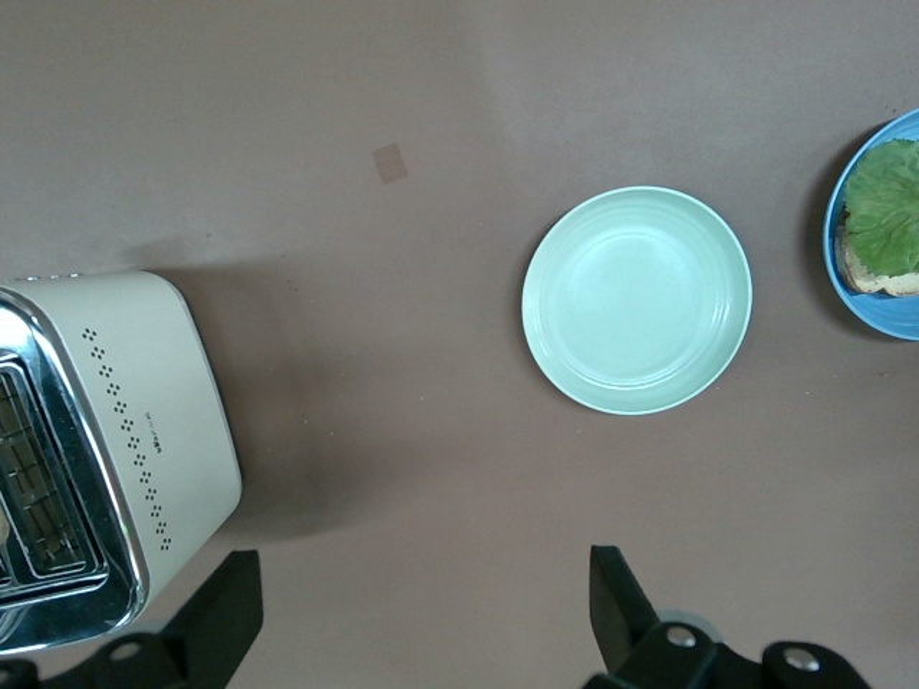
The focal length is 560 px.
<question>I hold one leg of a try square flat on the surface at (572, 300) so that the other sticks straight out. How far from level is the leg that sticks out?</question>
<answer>88°</answer>
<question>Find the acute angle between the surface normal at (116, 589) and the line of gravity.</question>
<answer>2°</answer>
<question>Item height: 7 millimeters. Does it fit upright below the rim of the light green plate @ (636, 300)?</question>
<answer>yes</answer>
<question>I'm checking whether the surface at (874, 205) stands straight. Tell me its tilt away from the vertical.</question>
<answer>67°</answer>
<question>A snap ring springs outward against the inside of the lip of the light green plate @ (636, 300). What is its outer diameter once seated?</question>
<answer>187 millimeters</answer>
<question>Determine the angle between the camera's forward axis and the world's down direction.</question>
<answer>11°</answer>
